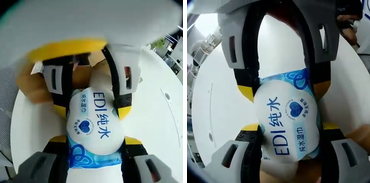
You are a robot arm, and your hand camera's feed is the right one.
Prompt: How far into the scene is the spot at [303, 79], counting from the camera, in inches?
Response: The camera is 3.9 inches from the spot at [303, 79].

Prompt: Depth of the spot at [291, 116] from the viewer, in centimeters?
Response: It's 8.5 centimeters away.

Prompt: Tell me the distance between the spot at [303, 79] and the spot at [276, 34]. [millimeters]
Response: Just about 234 millimeters.

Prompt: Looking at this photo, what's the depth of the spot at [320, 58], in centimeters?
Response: Approximately 5.9 centimeters.

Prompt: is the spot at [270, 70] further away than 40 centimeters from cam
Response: no

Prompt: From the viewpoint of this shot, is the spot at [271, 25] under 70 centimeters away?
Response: yes

